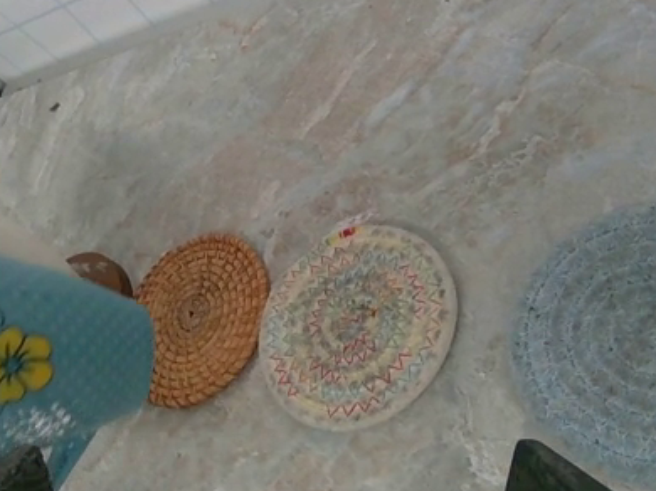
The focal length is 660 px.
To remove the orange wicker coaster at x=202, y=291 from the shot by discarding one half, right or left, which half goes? Left
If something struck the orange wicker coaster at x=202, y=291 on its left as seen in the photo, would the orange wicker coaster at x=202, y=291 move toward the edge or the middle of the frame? The middle
